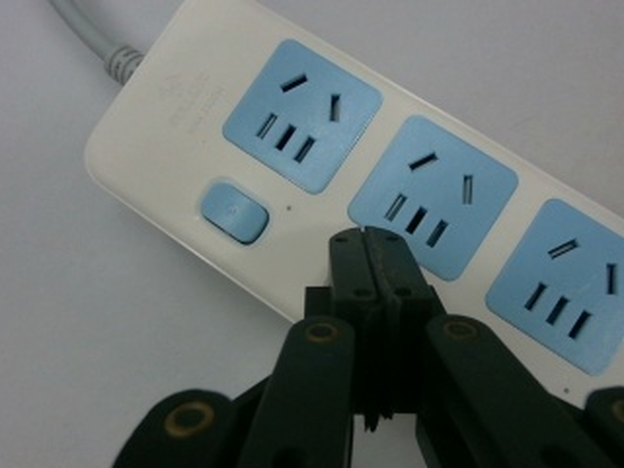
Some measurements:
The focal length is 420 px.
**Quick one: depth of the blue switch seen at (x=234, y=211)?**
12 cm

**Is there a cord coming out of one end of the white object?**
Yes, a grey one

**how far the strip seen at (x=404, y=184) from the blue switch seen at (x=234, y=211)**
5 cm

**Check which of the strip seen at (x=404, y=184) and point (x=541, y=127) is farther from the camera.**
point (x=541, y=127)

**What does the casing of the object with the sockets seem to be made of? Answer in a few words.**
Hard plastic

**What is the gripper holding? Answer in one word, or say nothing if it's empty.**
Nothing

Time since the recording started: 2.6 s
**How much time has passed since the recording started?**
2.6 seconds have passed since the recording started.

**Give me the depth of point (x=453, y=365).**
6 cm

